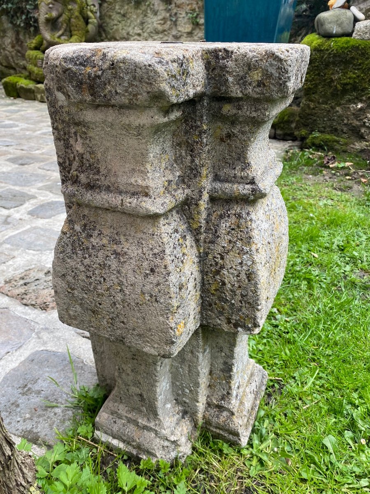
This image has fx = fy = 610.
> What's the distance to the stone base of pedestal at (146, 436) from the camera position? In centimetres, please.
The depth is 100.5 cm.
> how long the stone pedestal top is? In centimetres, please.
Maybe 32.6 cm.
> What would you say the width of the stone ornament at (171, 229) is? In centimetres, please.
It's about 31.8 cm across.
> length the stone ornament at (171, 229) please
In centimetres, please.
About 58.2 cm.
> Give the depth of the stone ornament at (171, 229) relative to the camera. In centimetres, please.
I'd say 84.4 cm.
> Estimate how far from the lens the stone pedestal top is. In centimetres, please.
74.1 cm.
